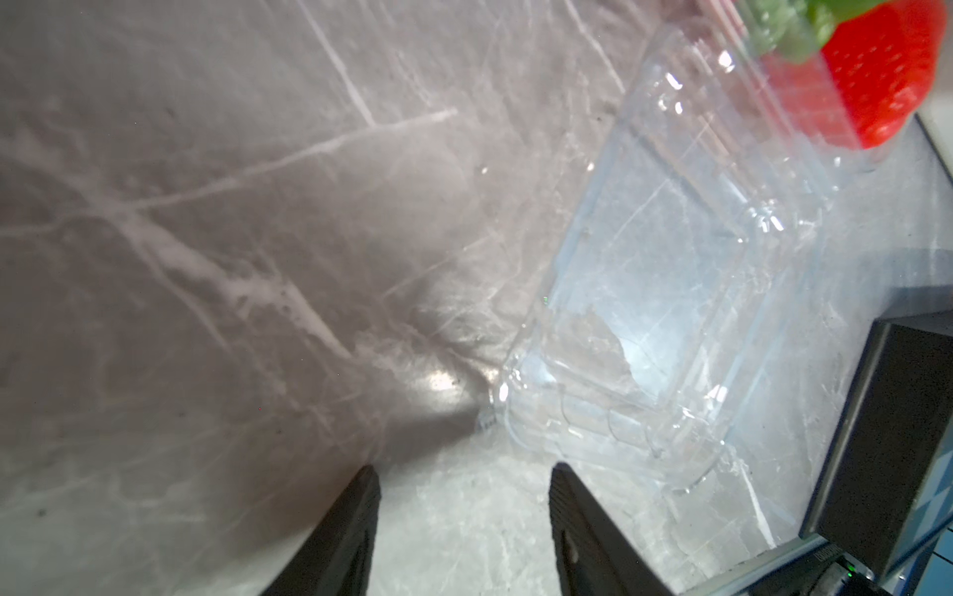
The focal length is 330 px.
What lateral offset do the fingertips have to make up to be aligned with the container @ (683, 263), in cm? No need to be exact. right by 8 cm
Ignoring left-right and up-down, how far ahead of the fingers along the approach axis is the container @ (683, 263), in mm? 57 mm
